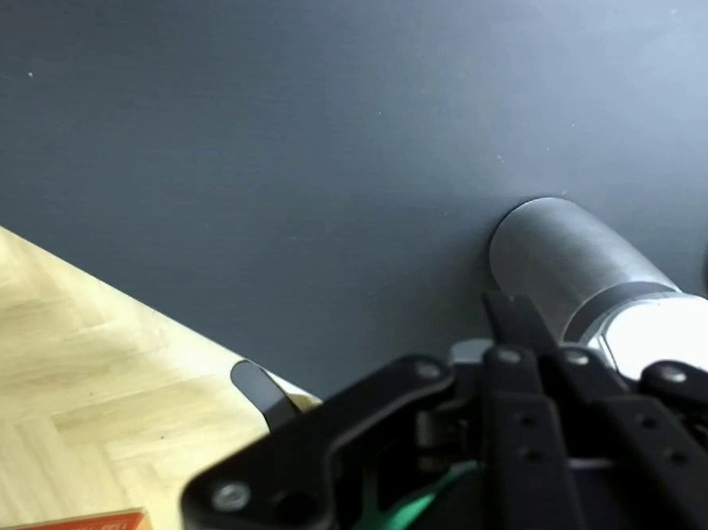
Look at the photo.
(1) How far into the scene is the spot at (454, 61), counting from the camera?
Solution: Maybe 1.5 feet.
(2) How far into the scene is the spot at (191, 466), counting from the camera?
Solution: Looks like 4.9 feet.
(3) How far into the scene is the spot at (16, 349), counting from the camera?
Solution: Its depth is about 4.6 feet.
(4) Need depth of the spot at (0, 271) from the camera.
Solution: Looks like 4.5 feet.
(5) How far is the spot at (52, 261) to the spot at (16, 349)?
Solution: Looks like 0.8 feet.
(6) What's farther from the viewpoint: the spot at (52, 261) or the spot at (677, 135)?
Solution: The spot at (52, 261).
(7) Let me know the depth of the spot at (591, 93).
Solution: It's 1.5 feet away.
